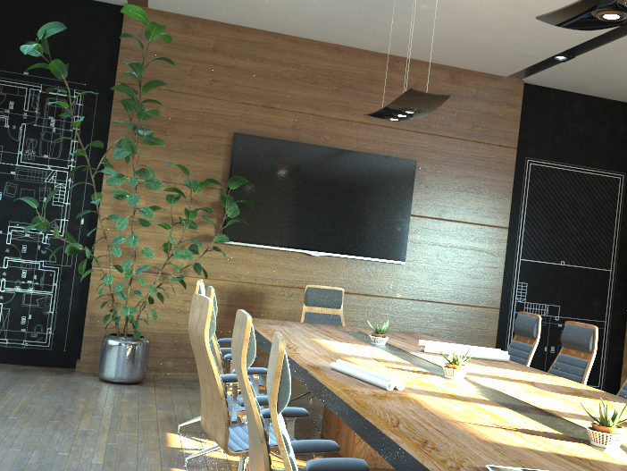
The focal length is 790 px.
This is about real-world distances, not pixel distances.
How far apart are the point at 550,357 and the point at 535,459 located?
7.03 metres

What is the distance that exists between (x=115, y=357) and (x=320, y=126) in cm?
318

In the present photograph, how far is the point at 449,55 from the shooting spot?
27.8ft

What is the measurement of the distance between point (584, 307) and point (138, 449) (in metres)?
6.01

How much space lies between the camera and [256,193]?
8.35 m

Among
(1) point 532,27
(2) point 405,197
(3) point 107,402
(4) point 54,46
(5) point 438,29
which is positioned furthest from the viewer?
(2) point 405,197

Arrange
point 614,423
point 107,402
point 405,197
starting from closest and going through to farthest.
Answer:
point 614,423, point 107,402, point 405,197

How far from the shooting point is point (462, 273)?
890 centimetres

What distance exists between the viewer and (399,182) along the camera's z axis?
28.5 feet

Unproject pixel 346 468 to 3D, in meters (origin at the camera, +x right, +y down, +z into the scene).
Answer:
(0.11, 0.81, 2.75)

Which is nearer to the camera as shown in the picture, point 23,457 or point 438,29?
point 23,457

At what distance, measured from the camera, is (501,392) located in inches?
159

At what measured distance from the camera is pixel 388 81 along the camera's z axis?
8.73 m

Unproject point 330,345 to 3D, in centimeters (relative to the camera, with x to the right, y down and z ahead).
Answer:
(12, 75, 541)

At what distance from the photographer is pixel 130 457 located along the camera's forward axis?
16.7 ft

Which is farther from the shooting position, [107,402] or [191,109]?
[191,109]

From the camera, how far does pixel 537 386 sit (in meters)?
4.40

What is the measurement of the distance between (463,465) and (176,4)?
6.58m

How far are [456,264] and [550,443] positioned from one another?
20.0 feet

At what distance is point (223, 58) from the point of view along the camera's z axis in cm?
836

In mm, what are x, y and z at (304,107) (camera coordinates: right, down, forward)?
(-96, -1372, 8531)

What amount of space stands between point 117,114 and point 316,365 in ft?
15.5
